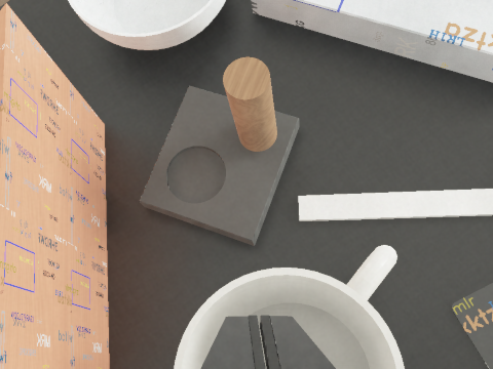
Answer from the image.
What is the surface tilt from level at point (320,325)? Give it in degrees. 0°
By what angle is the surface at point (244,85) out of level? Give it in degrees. 0°
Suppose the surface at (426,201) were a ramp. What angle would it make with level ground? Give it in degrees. 0°
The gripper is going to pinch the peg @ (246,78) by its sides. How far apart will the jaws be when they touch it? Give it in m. 0.020 m
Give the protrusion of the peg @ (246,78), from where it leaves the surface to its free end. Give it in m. 0.064 m
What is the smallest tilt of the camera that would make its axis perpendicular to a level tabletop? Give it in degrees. 18°
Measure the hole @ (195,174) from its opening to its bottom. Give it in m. 0.003 m
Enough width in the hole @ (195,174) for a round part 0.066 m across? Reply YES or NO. NO
